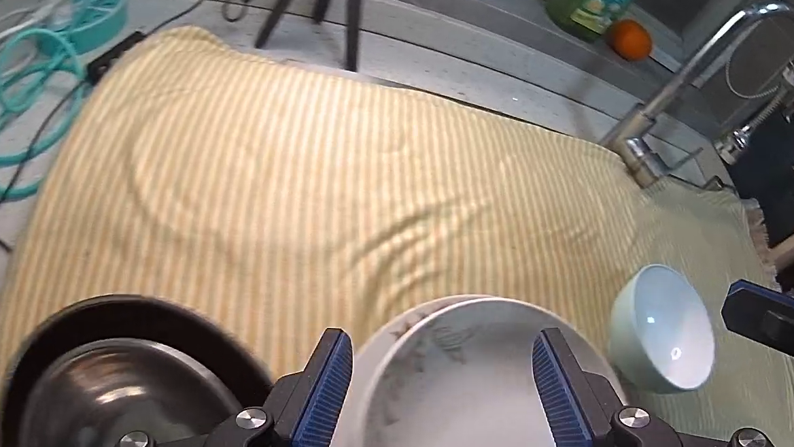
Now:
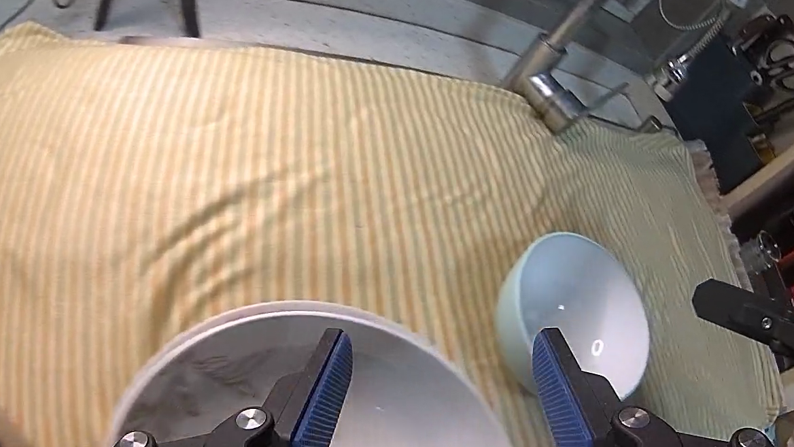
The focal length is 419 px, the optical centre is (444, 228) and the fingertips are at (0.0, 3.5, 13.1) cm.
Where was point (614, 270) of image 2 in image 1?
[693, 298]
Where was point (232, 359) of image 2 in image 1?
[454, 331]
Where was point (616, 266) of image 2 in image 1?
[695, 295]
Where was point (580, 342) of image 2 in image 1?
[665, 352]
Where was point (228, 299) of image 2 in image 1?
[421, 293]
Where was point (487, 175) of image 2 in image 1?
[596, 217]
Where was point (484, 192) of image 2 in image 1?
[595, 230]
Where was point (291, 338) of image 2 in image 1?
[496, 320]
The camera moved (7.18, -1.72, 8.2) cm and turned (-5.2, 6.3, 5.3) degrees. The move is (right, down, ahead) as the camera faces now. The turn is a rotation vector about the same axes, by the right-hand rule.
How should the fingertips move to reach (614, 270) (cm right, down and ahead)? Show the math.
Match in image 1: (693, 298)
Lens distortion: too large to triangulate
Depth: about 26.8 cm
Right of the camera: about 11.6 cm
Down from the camera: about 2.8 cm
From the fingertips = (right, down, depth) - fingertips = (11.6, 2.8, 26.8) - (0.0, 3.5, 13.1) = (11.6, -0.7, 13.7) cm
Is that point where the fingertips would close? no
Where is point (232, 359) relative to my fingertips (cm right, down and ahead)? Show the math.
Match in image 1: (454, 331)
Lens distortion: too large to triangulate
Depth: about 14.9 cm
Right of the camera: about -8.6 cm
Down from the camera: about 5.3 cm
From the fingertips = (right, down, depth) - fingertips = (-8.6, 5.3, 14.9) - (0.0, 3.5, 13.1) = (-8.6, 1.8, 1.8) cm
Is that point where the fingertips would close? no
